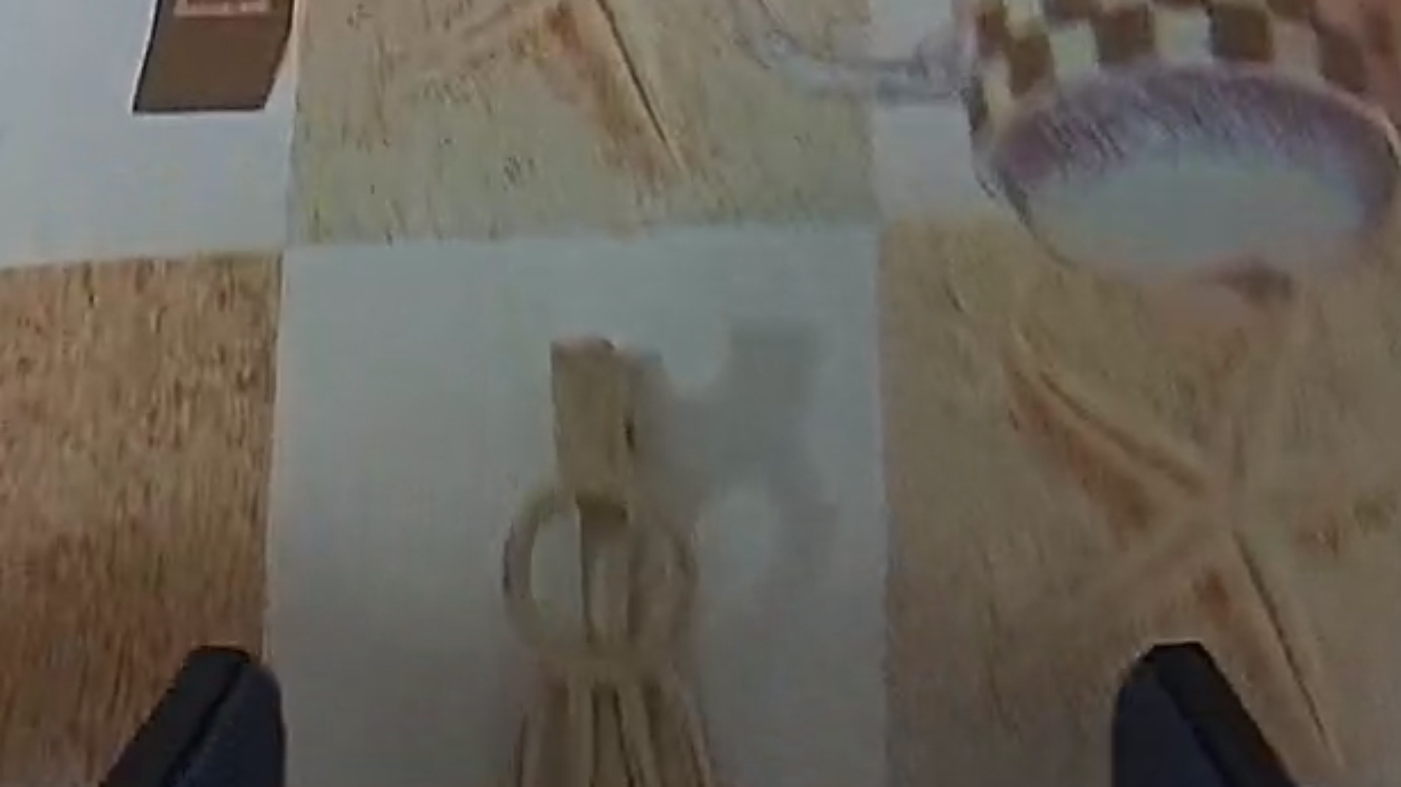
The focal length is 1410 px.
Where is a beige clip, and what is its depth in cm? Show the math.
Position in the image: (610, 774)
Opposite edges: (510, 618), (692, 605)
Apparent size = sqrt((692 - 510)^2 + (618 - 605)^2) = 182 px
Real size ≈ 1.9 cm
Distance from the camera = focal length * real size / apparent size = 1410 * 1.9 / 182 = 14.7 cm
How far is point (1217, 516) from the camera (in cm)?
13.1
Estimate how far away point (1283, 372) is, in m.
0.133
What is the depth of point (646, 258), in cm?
14.7
